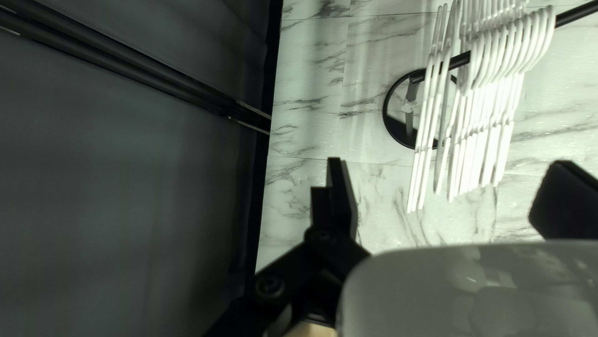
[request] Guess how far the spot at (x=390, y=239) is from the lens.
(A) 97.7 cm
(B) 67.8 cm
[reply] B
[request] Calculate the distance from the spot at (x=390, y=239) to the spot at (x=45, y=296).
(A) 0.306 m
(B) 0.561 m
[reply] B
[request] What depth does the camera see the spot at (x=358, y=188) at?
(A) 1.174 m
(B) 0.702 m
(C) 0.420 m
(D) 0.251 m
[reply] B
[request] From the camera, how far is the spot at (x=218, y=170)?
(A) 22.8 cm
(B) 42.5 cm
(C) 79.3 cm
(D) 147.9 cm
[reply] C
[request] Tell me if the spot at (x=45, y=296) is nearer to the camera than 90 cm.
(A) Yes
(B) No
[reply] A
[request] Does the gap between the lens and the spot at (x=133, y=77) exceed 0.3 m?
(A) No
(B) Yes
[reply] B
